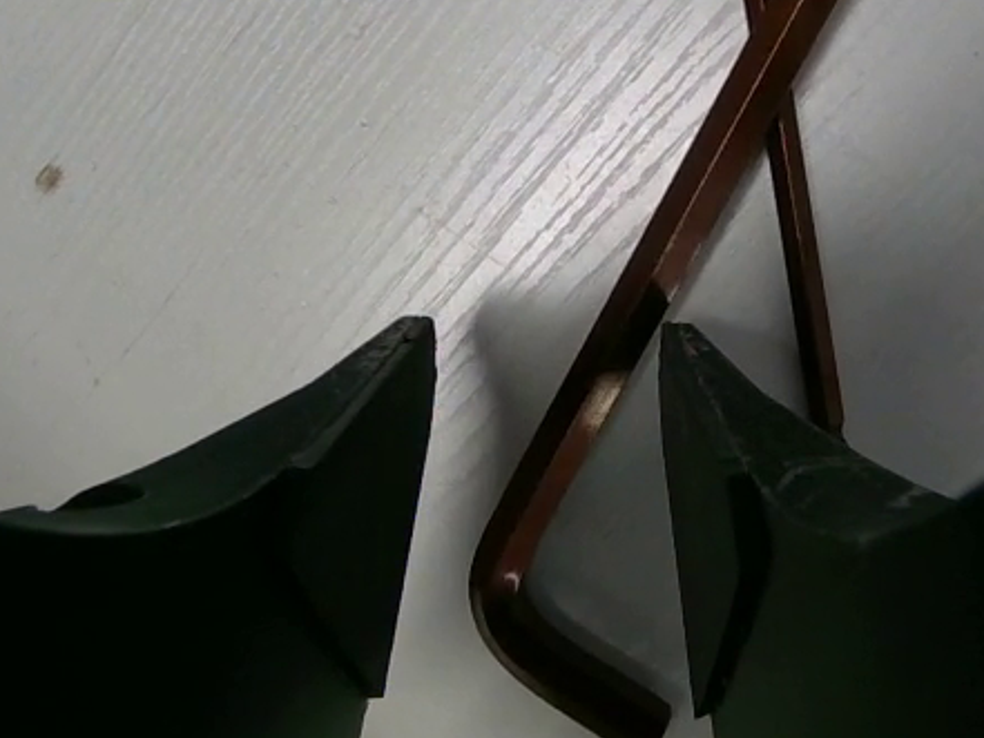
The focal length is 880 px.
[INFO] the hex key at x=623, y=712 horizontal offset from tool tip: Right by 0.015 m
